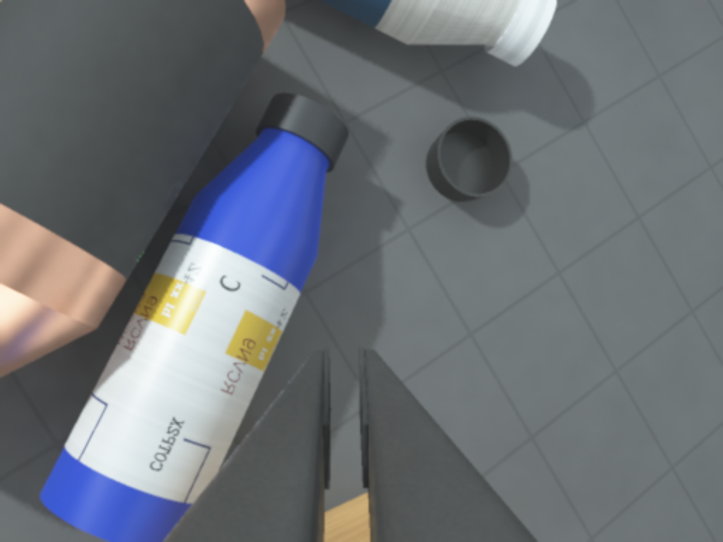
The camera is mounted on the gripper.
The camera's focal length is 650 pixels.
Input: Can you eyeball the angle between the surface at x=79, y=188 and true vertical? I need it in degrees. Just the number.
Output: 60
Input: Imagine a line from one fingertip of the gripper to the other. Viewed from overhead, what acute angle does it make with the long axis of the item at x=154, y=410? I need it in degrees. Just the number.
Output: 65
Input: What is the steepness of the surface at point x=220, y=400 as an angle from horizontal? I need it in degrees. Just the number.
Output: 33
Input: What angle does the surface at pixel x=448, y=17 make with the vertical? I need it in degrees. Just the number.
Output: 25
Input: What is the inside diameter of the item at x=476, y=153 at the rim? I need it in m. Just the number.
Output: 0.03
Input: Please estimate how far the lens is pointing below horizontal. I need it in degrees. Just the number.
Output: 73
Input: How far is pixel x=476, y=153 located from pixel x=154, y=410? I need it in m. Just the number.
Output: 0.16
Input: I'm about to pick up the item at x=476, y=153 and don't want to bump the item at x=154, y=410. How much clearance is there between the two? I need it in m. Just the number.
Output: 0.04
